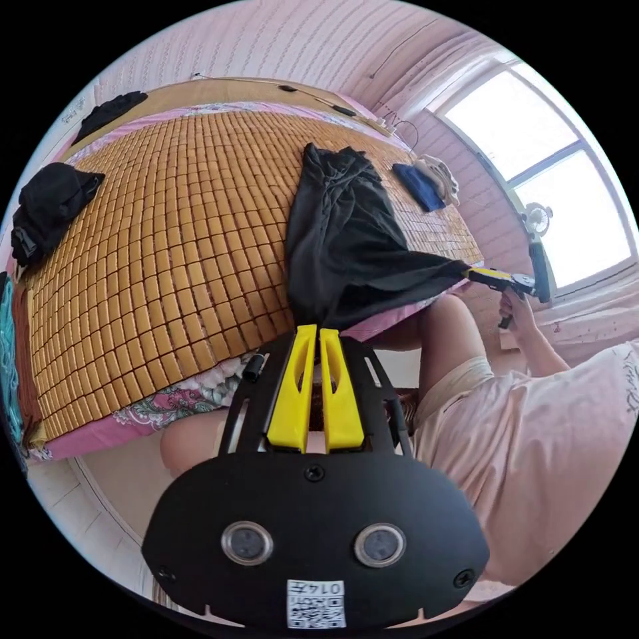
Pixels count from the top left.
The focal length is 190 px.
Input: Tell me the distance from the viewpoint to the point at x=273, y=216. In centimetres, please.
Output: 32.3 centimetres
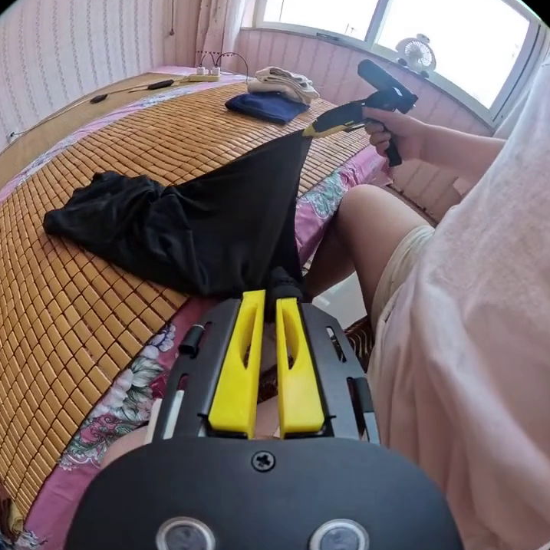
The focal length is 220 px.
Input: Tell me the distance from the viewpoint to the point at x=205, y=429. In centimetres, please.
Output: 5.6 centimetres
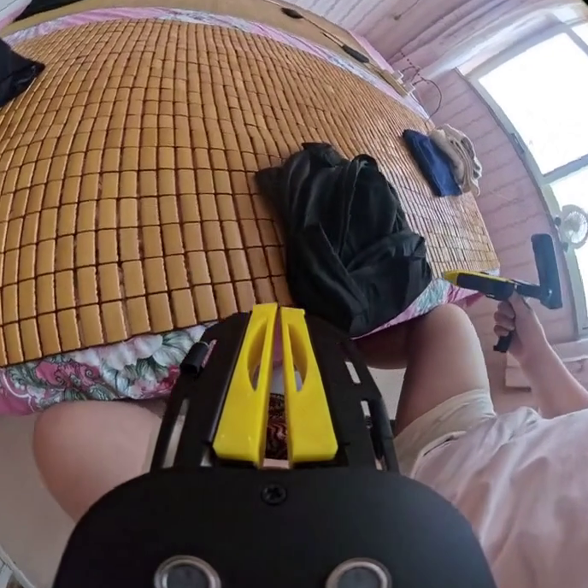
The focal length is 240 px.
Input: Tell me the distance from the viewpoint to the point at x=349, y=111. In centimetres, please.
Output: 56.3 centimetres
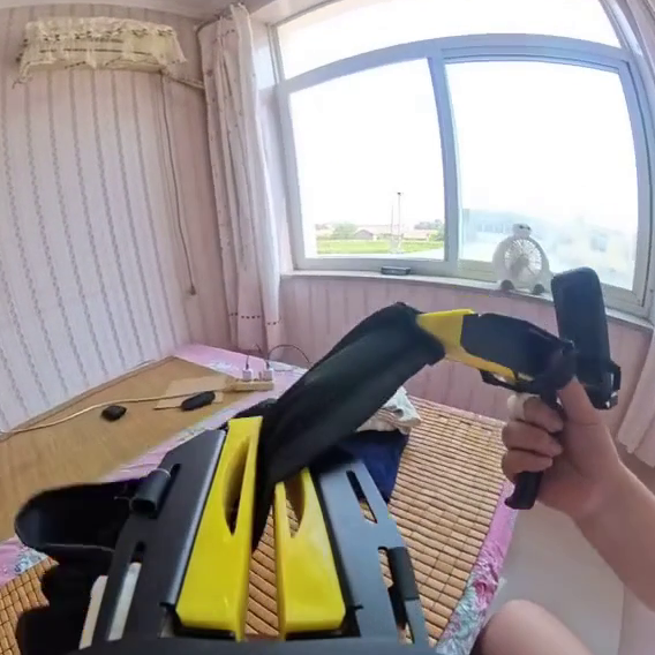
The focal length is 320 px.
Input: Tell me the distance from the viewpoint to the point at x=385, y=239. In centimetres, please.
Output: 200.0 centimetres
